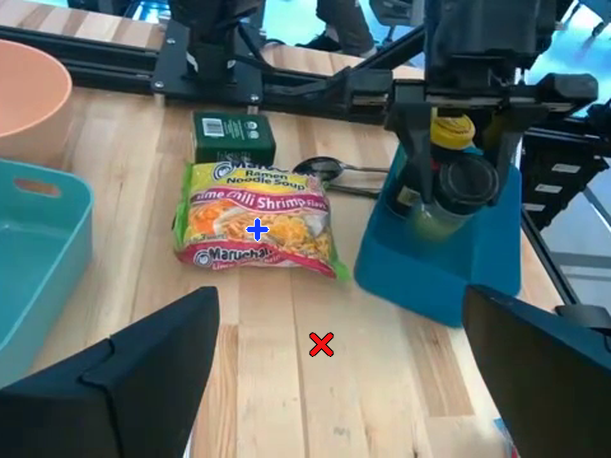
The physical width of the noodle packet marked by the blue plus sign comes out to 133 mm.
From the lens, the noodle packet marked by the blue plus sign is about 332 mm away.
